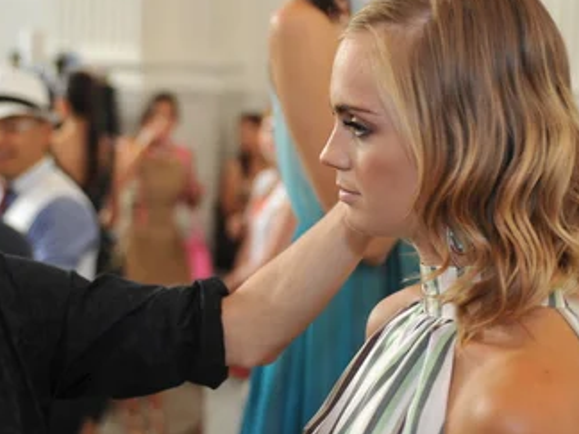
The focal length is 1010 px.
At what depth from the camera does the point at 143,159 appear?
568 cm

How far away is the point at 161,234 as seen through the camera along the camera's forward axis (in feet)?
18.5

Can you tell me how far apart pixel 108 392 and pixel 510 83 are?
800mm

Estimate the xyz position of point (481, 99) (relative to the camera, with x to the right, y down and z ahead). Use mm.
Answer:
(202, -124, 1068)

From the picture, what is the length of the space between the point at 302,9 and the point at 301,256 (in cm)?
59

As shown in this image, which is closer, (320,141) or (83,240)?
(320,141)

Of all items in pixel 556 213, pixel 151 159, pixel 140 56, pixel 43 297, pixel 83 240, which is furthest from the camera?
pixel 140 56

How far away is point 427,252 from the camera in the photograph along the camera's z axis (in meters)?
1.20

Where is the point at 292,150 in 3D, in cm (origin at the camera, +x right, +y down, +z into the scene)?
(1, -13, 197)

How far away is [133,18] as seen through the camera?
6.77 metres

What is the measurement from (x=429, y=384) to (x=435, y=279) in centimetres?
14

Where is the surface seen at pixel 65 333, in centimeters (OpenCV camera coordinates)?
(-33, 17, 149)

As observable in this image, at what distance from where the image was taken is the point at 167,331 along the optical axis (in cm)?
148

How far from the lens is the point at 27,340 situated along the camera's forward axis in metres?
1.46

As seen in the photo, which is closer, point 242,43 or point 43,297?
point 43,297

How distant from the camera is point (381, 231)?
3.91 ft

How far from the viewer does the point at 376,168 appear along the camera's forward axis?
1148 mm

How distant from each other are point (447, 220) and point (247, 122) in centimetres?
580

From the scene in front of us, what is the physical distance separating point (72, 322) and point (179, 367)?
0.17 metres

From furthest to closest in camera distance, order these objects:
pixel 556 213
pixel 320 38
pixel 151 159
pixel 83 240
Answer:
pixel 151 159
pixel 83 240
pixel 320 38
pixel 556 213

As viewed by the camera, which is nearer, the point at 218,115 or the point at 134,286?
the point at 134,286

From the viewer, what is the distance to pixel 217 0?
722cm

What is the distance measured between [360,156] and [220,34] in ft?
20.6
